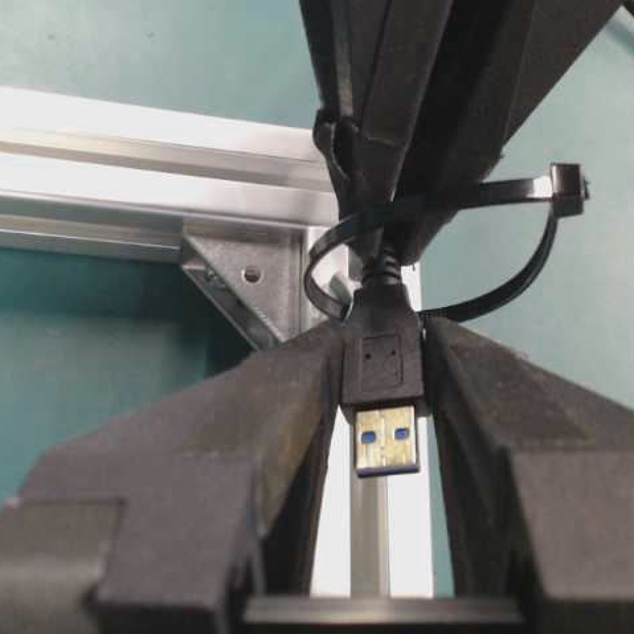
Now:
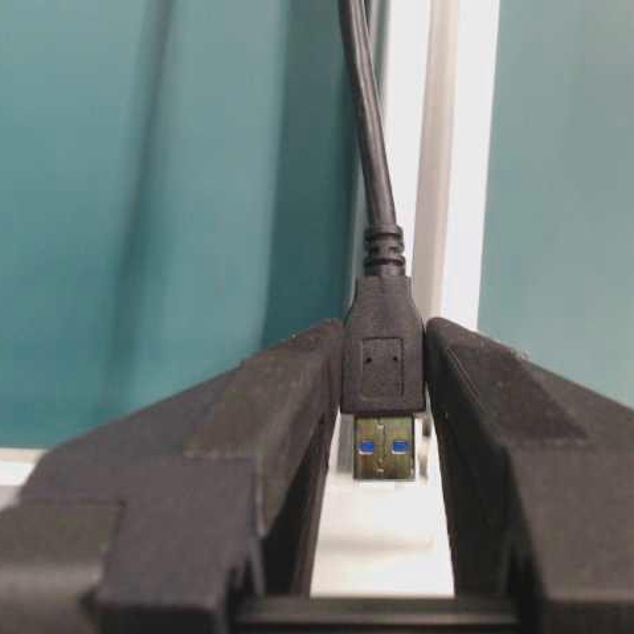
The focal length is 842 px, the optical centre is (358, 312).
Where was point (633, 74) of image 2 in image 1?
out of view
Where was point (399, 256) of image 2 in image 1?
moved
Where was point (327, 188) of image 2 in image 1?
out of view
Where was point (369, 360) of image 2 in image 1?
moved
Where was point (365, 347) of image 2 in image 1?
moved
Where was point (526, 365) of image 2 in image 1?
on the gripper
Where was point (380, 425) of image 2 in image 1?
moved
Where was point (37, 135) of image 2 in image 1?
out of view
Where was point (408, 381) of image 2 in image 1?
moved
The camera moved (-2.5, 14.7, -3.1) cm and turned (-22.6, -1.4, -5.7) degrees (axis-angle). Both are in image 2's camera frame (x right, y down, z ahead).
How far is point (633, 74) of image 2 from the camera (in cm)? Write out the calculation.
In image 1: out of view, so can't triangulate
Estimated depth ≈ 25.2 cm
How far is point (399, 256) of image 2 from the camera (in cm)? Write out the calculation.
In image 1: it moved, so can't triangulate
Estimated depth ≈ 15.4 cm
